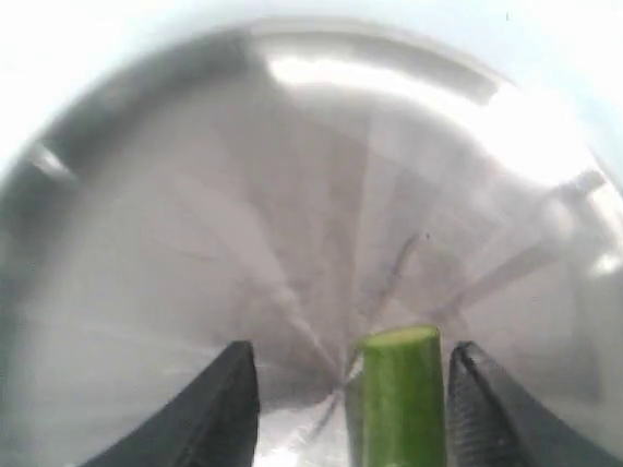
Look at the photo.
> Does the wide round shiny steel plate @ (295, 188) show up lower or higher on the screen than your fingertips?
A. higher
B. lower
A
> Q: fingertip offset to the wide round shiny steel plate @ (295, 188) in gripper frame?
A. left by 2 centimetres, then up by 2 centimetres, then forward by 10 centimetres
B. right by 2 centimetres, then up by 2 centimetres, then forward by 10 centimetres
A
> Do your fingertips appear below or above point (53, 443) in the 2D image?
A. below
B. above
B
